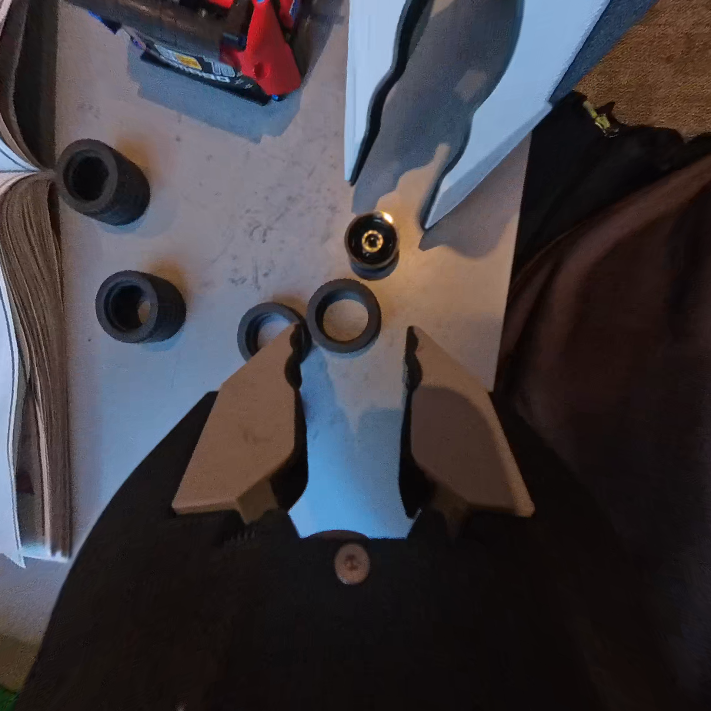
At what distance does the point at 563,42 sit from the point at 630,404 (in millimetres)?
147

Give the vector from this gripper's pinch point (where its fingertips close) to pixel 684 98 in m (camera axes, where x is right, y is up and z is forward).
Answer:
(0.804, 0.612, 0.576)

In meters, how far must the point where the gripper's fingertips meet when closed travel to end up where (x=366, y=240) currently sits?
0.053

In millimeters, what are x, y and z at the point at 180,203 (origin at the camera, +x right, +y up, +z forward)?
(-112, 98, 192)

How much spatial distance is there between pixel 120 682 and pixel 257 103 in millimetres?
240

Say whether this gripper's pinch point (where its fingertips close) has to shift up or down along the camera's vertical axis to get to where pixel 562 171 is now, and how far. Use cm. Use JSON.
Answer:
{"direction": "up", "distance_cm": 13.4}

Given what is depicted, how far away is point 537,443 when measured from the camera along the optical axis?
0.249ft

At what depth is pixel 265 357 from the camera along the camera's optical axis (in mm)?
107

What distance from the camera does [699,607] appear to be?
0.112m

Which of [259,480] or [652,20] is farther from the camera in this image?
[652,20]

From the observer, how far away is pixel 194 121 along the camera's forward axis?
0.188 m

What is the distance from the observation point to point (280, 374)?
9.9cm

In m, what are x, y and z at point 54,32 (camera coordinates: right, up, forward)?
(-0.197, 0.211, 0.195)

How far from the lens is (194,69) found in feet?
0.560

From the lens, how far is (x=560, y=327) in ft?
0.588

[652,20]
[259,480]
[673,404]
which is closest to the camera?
[259,480]

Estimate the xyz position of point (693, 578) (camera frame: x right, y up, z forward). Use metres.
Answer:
(0.129, -0.085, 0.114)

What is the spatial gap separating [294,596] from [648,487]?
0.163 metres

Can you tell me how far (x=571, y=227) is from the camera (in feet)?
0.781

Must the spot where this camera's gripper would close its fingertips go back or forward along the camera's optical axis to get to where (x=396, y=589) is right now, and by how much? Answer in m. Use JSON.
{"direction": "back", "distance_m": 0.105}

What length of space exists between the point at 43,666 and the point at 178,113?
0.255 m

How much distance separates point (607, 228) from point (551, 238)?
69 millimetres

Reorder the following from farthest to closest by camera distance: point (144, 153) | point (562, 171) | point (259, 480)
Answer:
point (562, 171) → point (144, 153) → point (259, 480)

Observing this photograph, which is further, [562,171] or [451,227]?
[562,171]

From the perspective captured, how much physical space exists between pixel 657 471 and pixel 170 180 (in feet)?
0.997

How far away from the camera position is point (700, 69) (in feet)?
2.365
